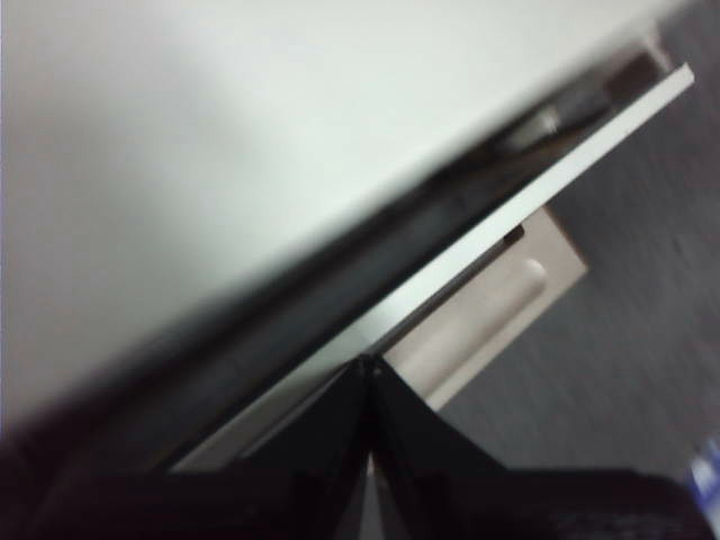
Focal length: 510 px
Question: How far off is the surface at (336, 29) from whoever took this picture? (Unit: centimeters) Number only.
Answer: 14.2

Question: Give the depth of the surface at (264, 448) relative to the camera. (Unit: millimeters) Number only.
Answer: 86

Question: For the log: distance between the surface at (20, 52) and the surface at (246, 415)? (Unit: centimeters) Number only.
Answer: 10.2

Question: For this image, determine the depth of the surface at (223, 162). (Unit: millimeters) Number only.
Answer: 134

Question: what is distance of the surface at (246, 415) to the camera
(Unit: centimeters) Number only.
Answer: 11.8

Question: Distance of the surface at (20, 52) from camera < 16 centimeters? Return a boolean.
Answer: true

